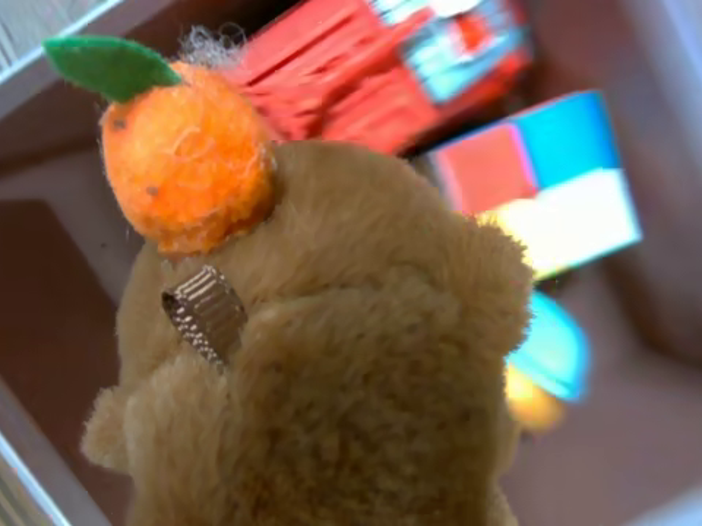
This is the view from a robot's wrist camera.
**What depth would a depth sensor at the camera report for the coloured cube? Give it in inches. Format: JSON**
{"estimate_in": 5.9}

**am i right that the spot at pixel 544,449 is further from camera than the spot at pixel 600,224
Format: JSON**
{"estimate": true}

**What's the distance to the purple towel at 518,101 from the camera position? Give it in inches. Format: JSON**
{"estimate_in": null}

